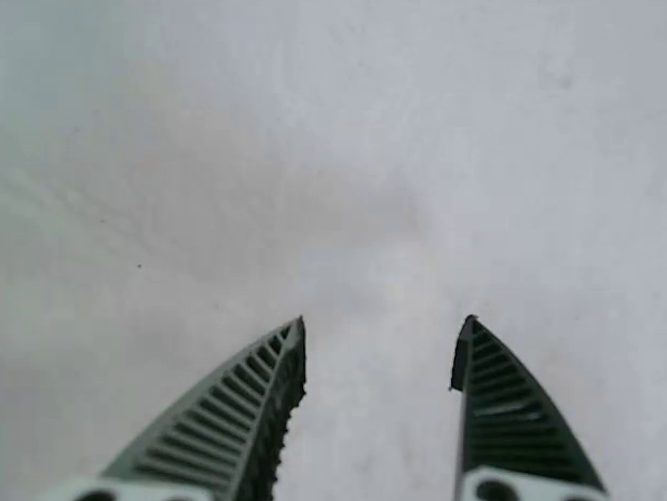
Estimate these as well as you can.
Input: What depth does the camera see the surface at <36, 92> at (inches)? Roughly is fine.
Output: Approx. 6in.
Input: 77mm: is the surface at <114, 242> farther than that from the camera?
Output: Yes.
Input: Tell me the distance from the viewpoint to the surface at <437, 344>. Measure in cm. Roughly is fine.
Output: Approx. 16cm.
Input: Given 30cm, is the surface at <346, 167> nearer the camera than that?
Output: Yes.
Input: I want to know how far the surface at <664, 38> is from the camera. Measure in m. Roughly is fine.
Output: Approx. 0.19m.
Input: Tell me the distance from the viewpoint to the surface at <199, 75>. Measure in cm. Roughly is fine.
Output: Approx. 16cm.
